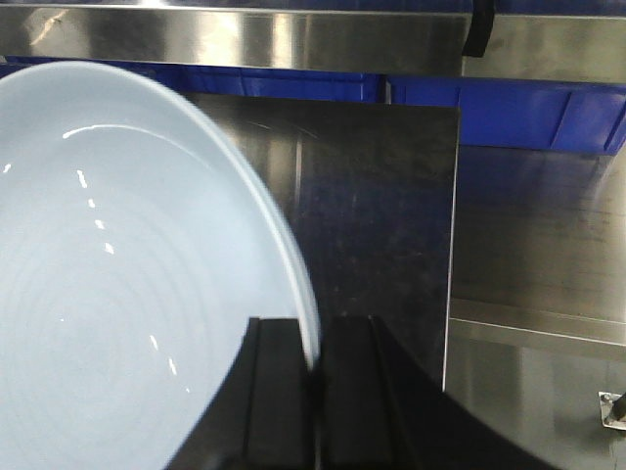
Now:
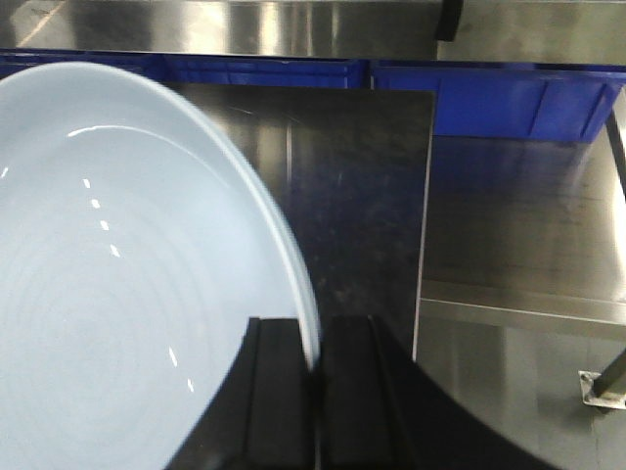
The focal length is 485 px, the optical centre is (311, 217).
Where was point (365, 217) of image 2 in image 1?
[387, 245]
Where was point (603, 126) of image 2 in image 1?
out of view
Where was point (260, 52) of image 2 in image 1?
[276, 64]
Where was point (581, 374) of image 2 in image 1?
[601, 395]
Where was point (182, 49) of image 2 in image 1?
[197, 60]
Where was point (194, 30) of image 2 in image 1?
[209, 41]
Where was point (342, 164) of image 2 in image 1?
[363, 185]
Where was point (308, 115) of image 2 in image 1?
[326, 130]
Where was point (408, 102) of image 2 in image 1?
[431, 118]
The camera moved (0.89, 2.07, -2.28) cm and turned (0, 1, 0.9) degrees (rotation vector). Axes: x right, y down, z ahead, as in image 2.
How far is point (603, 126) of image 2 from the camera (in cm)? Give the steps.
Same point in image 1: out of view, so can't triangulate
Depth ≈ 104.9 cm
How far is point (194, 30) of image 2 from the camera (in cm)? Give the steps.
Same point in image 1: (209, 41)
Lens distortion: small
With the camera's turn undone = (209, 41) rotated by (0, -1, -0.9) degrees = (197, 42)
Shift in y = 42 − 30 = 12 px
Pixels from centre = 42 − 217 = -175 px
Depth = (focal length × move down − pixels from centre × move ahead) / shift = (485 × 2.07 − (-175) × (-2.28)) / 12 = (1003.95 − 399) / 12 = 604.95 / 12 = 50.4 cm
